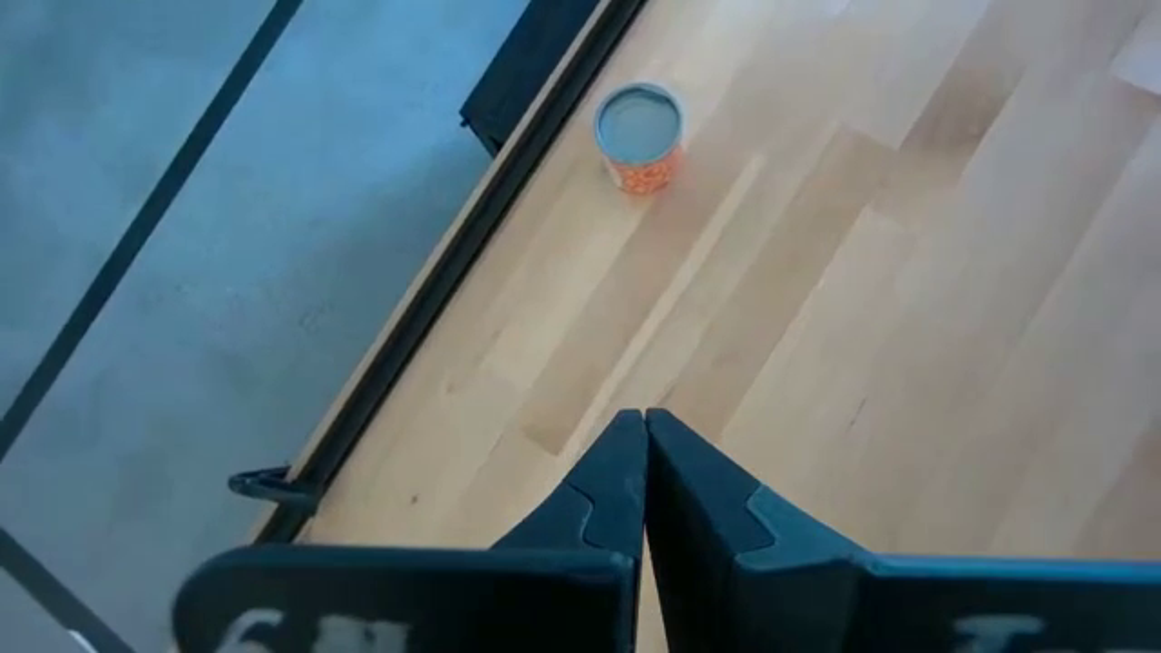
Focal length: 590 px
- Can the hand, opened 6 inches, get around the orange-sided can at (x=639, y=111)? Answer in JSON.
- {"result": true}
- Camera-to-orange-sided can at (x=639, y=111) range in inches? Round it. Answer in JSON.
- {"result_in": 17}
